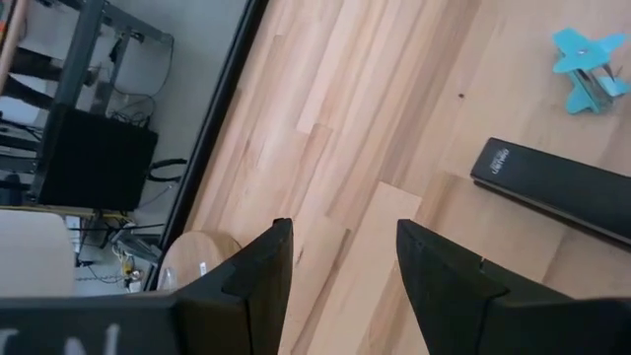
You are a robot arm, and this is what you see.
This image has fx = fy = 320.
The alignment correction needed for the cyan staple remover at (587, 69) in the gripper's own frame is 13.8cm right and 5.4cm up.
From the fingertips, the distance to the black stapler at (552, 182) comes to 13.5cm.
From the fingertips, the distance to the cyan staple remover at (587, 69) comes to 17.3cm.
